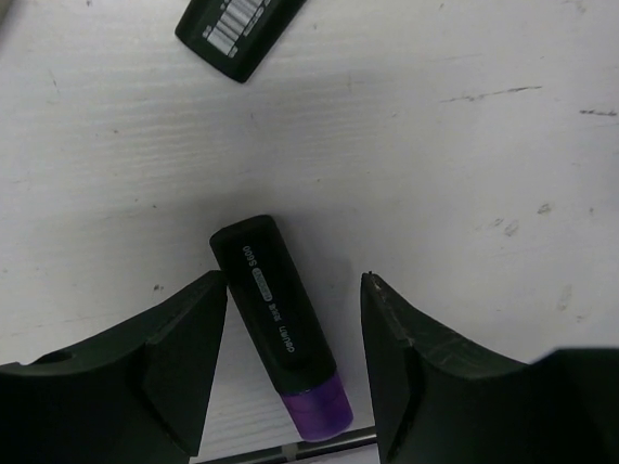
Which one is more distant from the lens: the purple-ended highlighter at (280, 326) or the dark rail at (282, 459)?
Answer:
The dark rail
From this vantage point, how far off is the surface at (210, 268)? I need it in mm.
Answer:
159 millimetres
Need depth of the surface at (312, 292) from the camera. I need it in mm.
Answer:
172 millimetres
Tell me how far into the scene the surface at (347, 254) sits, measured from the camera. I need it in mm.
Answer:
167 millimetres
